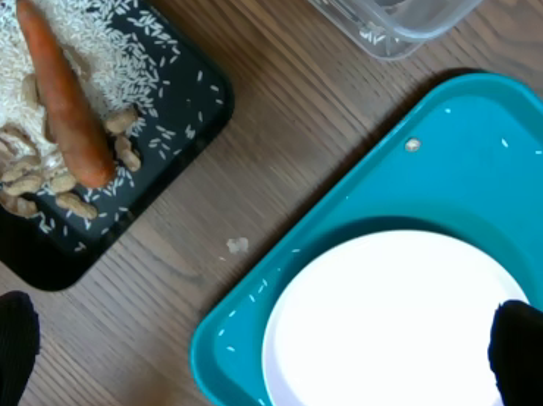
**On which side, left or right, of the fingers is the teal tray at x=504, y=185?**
Right

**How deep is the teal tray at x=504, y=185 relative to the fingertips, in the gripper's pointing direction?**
~8.1 in

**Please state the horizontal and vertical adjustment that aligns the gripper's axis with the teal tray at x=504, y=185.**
Right 6.3 in, down 3.5 in

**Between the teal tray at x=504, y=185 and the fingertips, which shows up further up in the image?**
The teal tray at x=504, y=185

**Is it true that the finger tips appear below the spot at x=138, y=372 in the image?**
No

